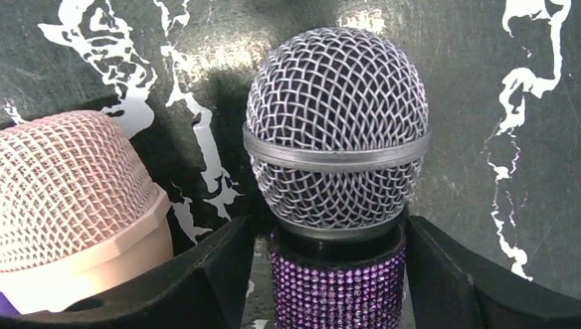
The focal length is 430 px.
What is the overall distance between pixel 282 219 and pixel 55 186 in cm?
5.5

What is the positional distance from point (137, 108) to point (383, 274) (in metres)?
0.09

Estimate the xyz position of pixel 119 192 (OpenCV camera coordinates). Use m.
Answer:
(-0.044, 0.007, 0.117)

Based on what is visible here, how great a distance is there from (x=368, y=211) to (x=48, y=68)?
0.11 meters

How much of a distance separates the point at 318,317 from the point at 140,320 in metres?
0.06

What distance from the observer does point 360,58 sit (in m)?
0.10

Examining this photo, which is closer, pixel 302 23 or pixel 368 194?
pixel 368 194

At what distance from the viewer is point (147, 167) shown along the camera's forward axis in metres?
0.15

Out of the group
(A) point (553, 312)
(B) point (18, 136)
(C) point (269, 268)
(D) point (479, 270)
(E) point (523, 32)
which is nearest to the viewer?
(A) point (553, 312)

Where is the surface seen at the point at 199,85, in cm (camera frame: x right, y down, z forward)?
(-2.9, -2.5, 14.2)

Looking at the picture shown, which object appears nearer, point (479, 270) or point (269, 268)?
point (479, 270)

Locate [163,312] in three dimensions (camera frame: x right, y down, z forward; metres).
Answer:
(-0.021, 0.025, 0.074)

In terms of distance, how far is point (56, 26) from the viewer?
13.7 centimetres

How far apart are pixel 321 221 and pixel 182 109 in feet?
0.21

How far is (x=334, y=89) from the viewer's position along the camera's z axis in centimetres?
10.0

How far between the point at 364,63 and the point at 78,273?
87 mm

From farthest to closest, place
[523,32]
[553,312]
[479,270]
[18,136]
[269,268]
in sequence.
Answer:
[269,268] → [523,32] → [18,136] → [479,270] → [553,312]

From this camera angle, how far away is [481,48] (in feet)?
0.45

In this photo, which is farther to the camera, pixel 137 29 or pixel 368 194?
pixel 137 29

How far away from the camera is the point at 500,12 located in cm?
13.3

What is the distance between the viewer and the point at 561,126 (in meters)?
0.14

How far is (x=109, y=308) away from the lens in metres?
0.07

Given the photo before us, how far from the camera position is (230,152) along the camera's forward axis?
0.15m
